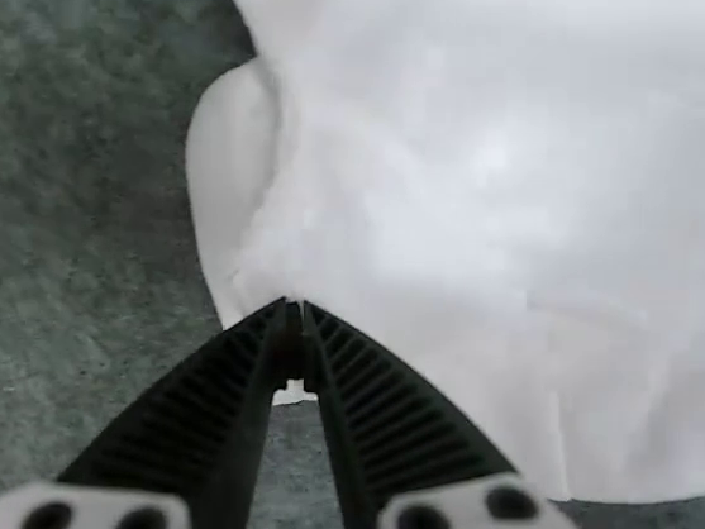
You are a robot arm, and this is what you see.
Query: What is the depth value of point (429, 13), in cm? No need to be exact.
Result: I'd estimate 12 cm.
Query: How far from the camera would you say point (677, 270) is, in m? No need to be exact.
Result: About 0.15 m.
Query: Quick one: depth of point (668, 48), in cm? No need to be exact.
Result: 12 cm.
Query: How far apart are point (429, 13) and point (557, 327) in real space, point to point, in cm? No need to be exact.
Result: About 9 cm.
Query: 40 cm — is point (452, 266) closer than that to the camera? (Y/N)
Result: Y
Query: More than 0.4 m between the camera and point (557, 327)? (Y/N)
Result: N
